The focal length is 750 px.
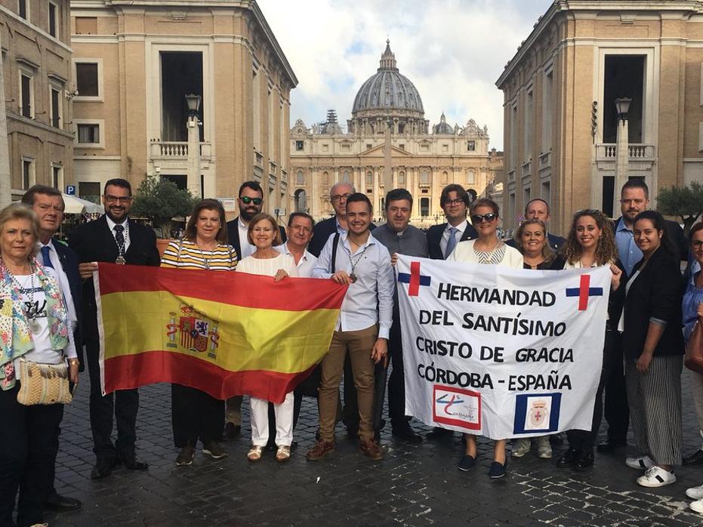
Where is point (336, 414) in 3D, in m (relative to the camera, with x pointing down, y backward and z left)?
(1.23, -6.20, 0.12)

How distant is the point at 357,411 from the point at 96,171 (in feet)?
143

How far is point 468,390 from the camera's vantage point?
18.5ft

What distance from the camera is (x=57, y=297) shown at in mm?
4466

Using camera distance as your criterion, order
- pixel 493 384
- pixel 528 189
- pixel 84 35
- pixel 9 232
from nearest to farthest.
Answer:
pixel 9 232 → pixel 493 384 → pixel 84 35 → pixel 528 189

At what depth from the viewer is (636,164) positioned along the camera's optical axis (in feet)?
149

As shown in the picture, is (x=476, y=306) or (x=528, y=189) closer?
(x=476, y=306)

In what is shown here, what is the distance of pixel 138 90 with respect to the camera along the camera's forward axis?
151 ft

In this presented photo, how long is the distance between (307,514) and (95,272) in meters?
2.36

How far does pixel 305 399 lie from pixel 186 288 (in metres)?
2.72

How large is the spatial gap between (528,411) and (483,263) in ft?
3.81

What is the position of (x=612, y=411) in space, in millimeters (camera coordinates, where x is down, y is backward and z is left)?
(1210, -6062, -2132)

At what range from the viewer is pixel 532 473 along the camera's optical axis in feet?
18.0

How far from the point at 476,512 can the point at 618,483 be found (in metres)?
1.20

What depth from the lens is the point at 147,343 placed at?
5.96 meters

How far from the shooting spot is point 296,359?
584 cm

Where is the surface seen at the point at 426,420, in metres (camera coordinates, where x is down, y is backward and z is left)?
(1.23, -5.90, -0.59)

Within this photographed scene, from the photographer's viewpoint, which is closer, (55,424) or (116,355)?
(55,424)

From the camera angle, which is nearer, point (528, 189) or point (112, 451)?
point (112, 451)

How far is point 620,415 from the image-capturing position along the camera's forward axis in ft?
19.8

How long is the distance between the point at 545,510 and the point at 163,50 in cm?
4526

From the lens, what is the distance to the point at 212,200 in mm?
5994

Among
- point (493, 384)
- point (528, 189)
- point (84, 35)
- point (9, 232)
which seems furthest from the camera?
point (528, 189)
